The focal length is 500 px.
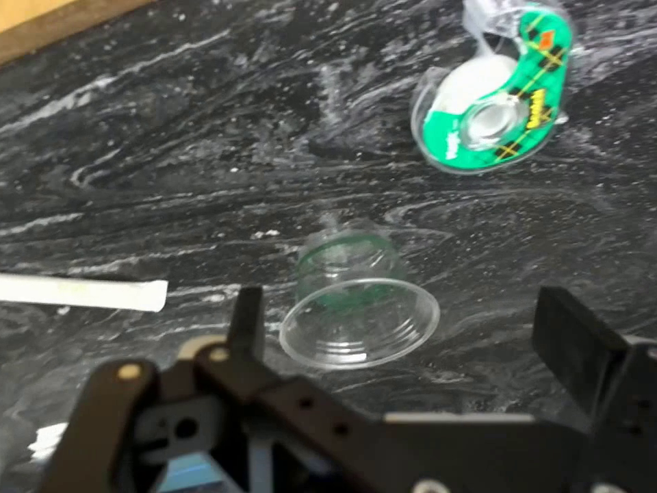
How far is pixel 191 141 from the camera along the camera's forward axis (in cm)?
26.7

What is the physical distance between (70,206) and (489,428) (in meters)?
0.276

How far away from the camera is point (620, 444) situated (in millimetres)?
82

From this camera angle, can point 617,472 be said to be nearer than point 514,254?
Yes

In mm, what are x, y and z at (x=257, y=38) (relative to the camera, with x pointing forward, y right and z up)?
(229, -33, 95)

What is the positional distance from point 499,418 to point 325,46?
190mm

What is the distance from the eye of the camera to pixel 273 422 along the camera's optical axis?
3.49 inches

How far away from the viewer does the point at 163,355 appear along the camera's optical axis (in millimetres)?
450

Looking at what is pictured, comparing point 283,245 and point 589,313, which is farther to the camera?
point 283,245

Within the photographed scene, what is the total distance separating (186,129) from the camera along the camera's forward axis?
26.0cm

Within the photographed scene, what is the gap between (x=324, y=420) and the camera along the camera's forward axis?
87 millimetres

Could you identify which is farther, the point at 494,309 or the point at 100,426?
the point at 494,309

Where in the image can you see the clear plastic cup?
(358, 321)

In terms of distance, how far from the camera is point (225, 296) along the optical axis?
38.2 cm

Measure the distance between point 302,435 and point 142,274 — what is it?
0.981 ft

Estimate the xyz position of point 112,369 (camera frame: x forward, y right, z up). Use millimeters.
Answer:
(104, -46, -26)

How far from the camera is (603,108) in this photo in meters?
0.305

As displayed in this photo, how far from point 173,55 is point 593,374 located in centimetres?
20.8
